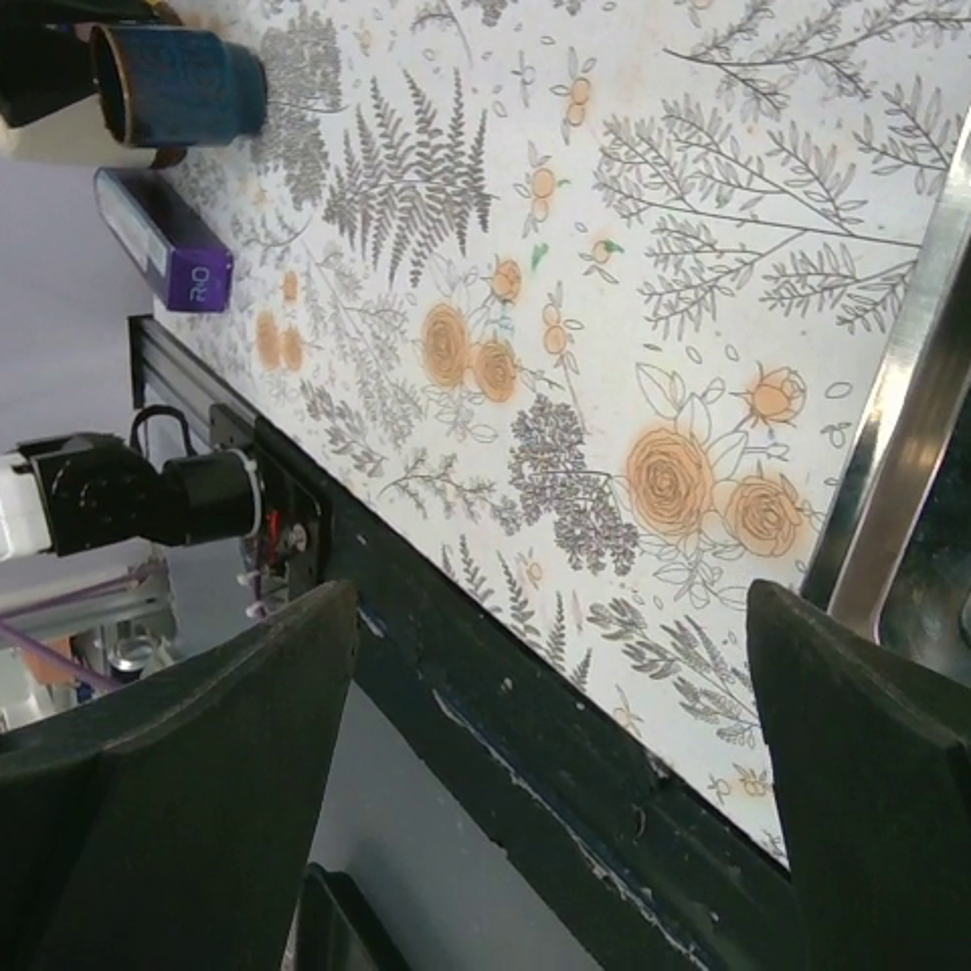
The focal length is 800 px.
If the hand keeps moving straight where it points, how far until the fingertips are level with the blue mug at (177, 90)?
37.8 centimetres
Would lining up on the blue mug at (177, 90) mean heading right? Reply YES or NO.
NO
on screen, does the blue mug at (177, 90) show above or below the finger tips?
above
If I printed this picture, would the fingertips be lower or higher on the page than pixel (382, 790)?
higher
